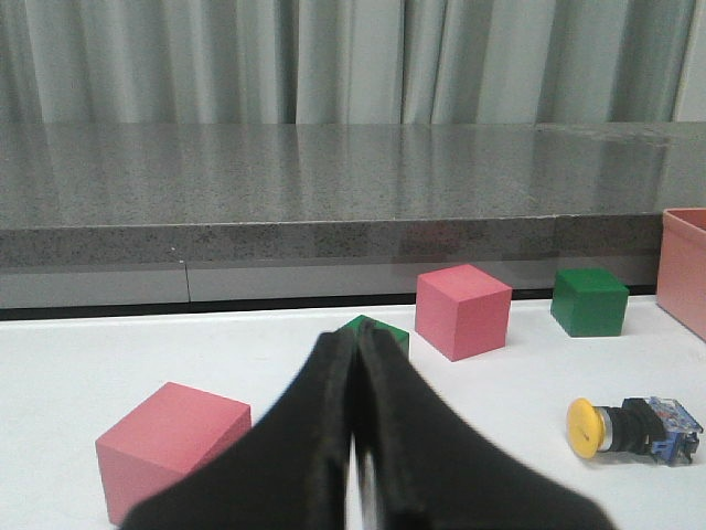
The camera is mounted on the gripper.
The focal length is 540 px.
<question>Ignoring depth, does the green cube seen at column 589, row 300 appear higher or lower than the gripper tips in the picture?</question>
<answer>Higher.</answer>
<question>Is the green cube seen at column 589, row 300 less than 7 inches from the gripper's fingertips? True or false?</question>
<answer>False.</answer>
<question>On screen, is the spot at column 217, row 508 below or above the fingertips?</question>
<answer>Below.</answer>
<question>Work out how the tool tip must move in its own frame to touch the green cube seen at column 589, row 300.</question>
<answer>Right 8.6 inches, then down 5.9 inches, then forward 13.5 inches.</answer>
